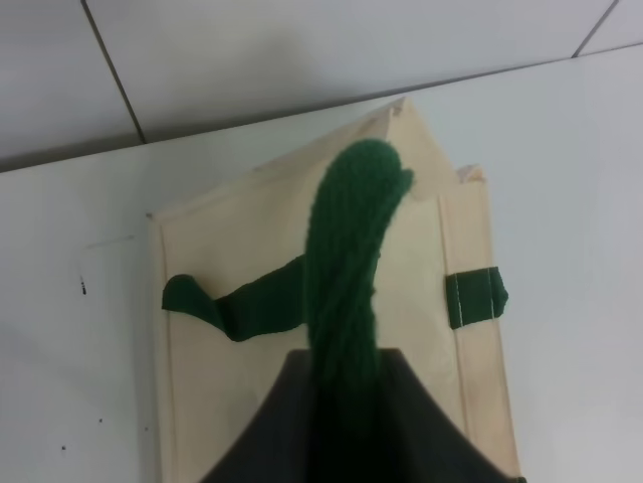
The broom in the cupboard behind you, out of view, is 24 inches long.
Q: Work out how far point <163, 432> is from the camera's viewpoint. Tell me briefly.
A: I'd say 47.1 centimetres.
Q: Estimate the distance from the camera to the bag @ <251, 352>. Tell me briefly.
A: 46.6 centimetres, roughly.
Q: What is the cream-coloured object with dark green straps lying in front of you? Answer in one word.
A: Bag
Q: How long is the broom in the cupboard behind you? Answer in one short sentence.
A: The broom is 24 inches long.
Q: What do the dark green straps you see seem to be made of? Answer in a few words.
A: Woven fabric webbing
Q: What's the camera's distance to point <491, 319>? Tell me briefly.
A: Roughly 49.9 centimetres.
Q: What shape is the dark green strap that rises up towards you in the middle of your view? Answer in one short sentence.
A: It is a long, curved band that bends over at the top.
